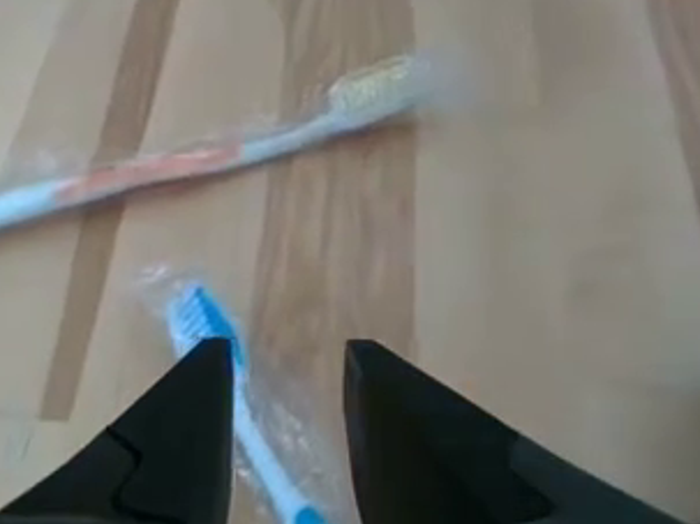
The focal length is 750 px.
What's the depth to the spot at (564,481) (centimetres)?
Approximately 7.0 cm

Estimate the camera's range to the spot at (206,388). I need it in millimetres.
Approximately 86 mm

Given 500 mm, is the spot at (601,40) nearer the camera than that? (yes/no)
Yes

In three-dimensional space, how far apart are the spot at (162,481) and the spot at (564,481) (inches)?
Approximately 1.4 in

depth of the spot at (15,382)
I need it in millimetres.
Approximately 193 mm

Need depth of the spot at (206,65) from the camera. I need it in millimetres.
Approximately 264 mm

